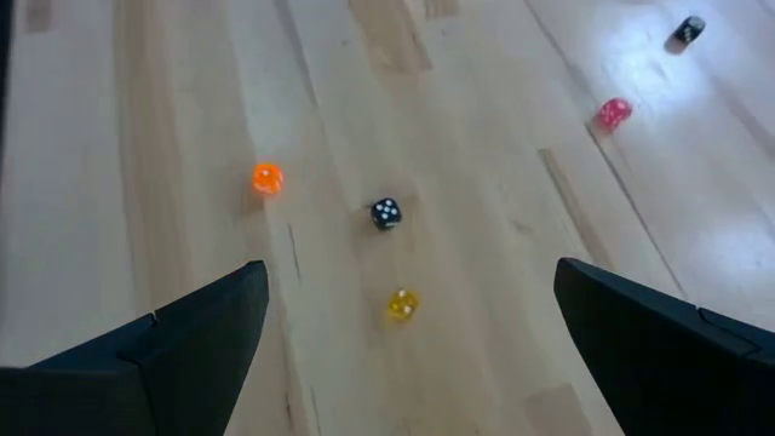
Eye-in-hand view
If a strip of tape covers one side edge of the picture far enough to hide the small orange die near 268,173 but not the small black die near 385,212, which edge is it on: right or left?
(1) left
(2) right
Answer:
(1) left
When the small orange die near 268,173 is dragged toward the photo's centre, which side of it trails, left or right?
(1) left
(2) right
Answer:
(1) left
